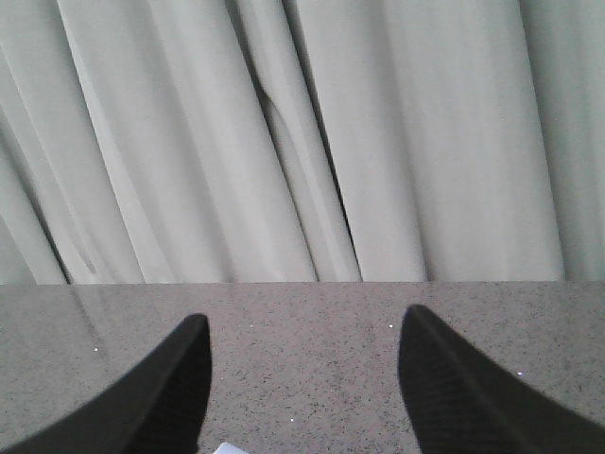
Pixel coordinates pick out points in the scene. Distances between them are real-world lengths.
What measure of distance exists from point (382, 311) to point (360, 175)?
18.1 cm

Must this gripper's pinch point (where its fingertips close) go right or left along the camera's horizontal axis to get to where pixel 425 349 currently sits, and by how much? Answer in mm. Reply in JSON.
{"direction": "right", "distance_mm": 24}

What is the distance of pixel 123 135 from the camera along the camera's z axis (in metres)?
0.746

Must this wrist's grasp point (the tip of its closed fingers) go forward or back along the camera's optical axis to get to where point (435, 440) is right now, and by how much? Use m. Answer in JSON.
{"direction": "back", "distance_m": 0.025}

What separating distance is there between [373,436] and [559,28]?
1.480 feet

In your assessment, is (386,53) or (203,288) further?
(203,288)

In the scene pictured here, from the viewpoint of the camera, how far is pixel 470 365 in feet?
0.273

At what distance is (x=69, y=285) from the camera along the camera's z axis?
39.04 inches

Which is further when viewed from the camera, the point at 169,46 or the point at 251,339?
the point at 169,46

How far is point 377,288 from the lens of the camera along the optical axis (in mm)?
660

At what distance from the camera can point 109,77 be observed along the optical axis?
2.342 feet

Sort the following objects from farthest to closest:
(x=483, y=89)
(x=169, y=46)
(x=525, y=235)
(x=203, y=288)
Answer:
1. (x=203, y=288)
2. (x=169, y=46)
3. (x=525, y=235)
4. (x=483, y=89)

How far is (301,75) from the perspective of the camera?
618 millimetres

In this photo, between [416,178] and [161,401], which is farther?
[416,178]

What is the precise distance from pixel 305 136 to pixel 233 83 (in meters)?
0.129

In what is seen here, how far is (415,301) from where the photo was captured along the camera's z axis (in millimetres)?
605

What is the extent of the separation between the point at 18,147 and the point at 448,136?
2.640ft

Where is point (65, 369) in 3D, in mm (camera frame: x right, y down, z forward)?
(-342, 216, 664)

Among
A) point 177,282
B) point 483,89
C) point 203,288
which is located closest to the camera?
point 483,89

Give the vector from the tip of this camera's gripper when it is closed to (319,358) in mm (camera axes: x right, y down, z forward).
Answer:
(15, 134, 424)

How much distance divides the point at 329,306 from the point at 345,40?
34.9cm

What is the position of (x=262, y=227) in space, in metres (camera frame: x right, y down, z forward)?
(-0.069, 0.016, 0.729)

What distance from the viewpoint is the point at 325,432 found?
1.427ft

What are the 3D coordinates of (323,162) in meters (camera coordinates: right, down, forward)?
(0.025, -0.077, 0.645)

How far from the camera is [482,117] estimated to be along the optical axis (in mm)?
538

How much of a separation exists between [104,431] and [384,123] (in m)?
0.560

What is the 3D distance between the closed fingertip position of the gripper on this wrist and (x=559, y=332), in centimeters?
46.0
